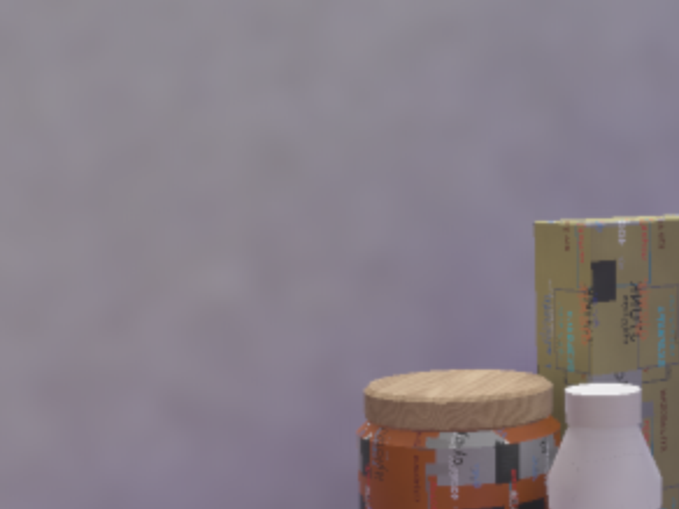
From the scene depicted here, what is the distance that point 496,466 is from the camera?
21.12 inches

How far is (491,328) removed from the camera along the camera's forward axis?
86.3 cm

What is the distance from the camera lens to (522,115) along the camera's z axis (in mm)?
878

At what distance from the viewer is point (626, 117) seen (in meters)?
0.95

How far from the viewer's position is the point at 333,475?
780mm

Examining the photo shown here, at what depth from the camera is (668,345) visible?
59.2 centimetres

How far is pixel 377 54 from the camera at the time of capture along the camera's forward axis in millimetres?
796
